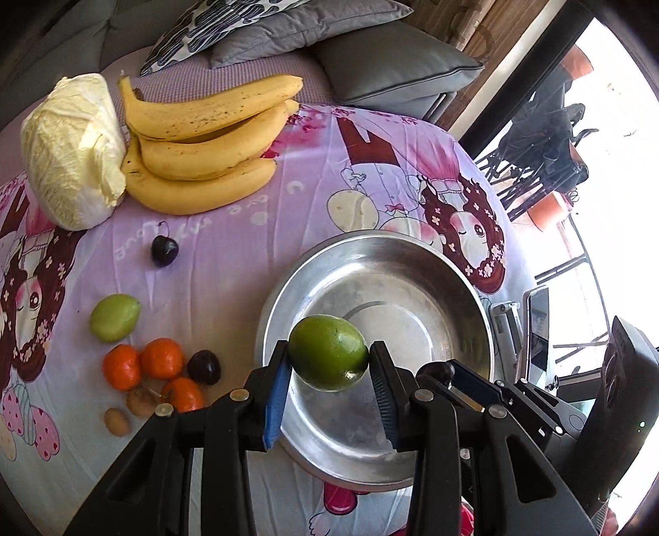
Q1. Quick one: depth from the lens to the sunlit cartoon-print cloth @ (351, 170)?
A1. I'd say 0.301 m.

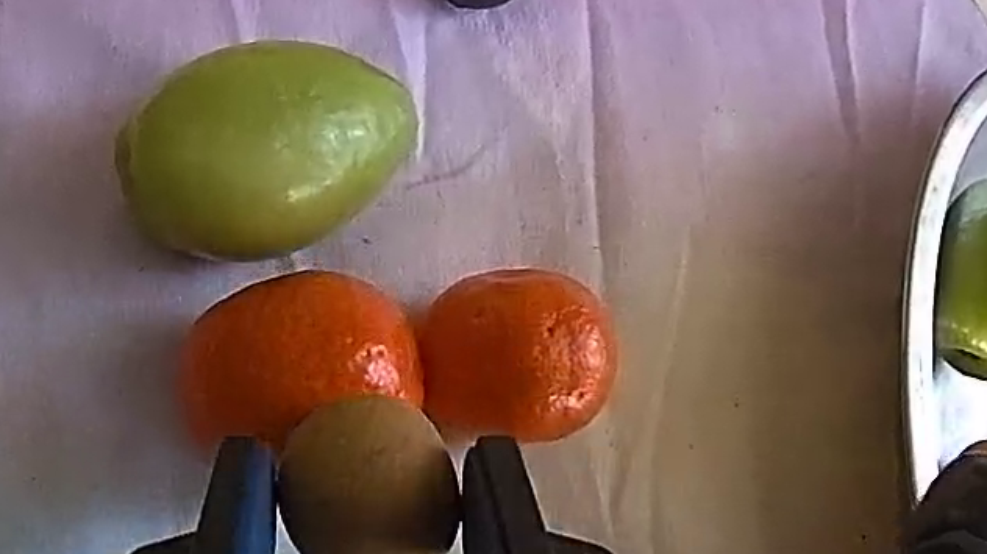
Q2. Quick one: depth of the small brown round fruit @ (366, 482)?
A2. I'd say 0.118 m.

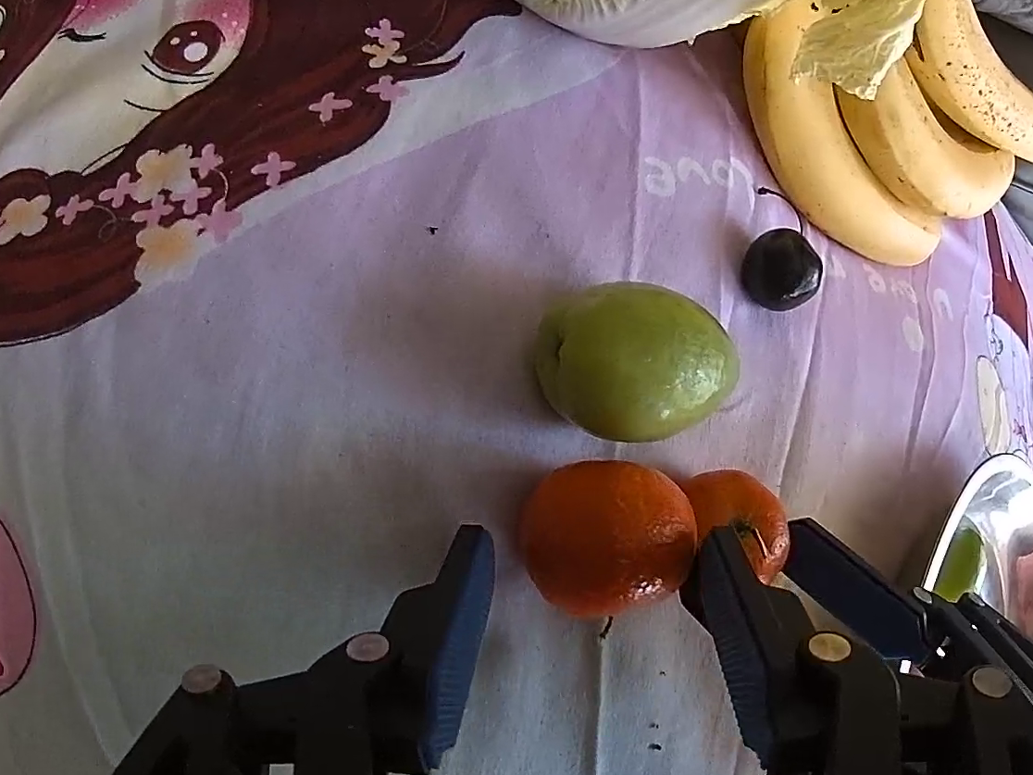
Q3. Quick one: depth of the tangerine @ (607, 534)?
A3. I'd say 0.114 m.

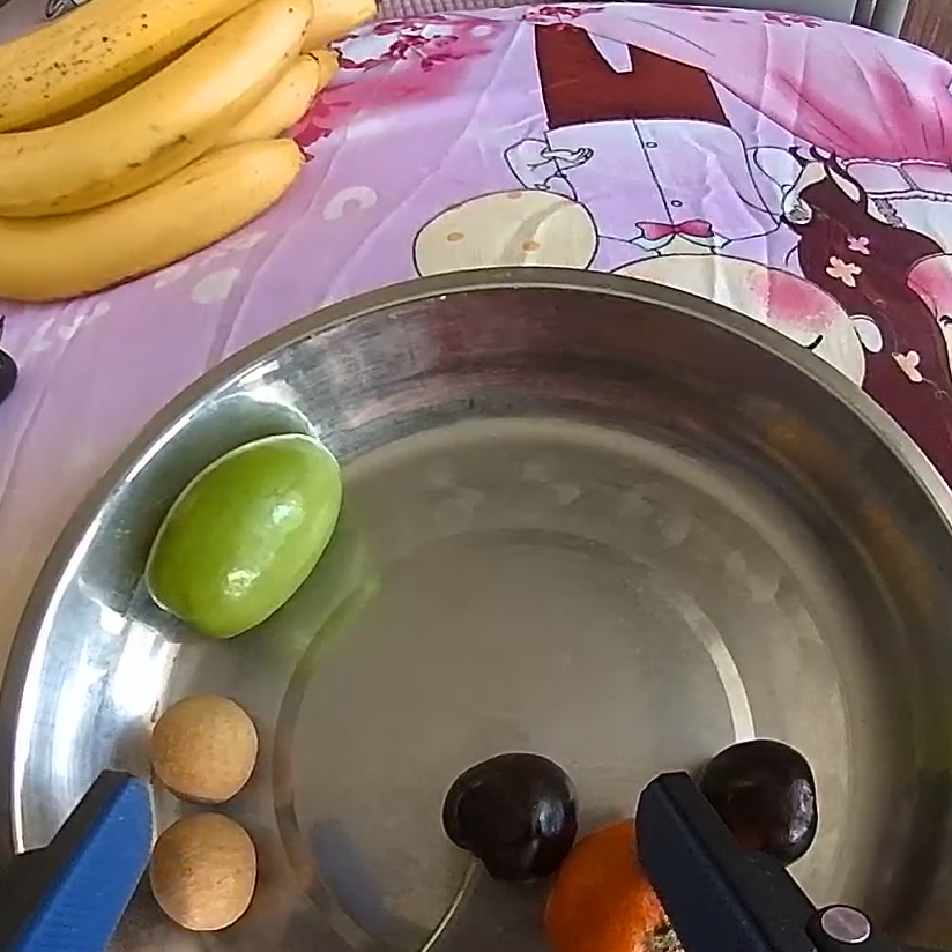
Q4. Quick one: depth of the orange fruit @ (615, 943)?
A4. I'd say 0.111 m.

